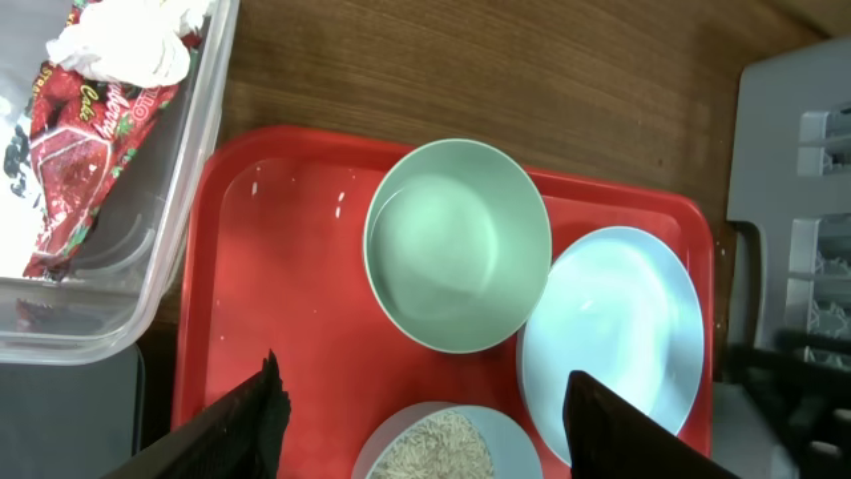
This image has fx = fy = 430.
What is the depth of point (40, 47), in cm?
20.5
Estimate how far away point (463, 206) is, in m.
0.295
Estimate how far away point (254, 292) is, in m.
0.241
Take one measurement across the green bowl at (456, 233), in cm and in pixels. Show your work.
Real size ≈ 12.2 cm
Edge pixels: (457, 140), (457, 351)
Apparent size = 351 − 140 = 211 px
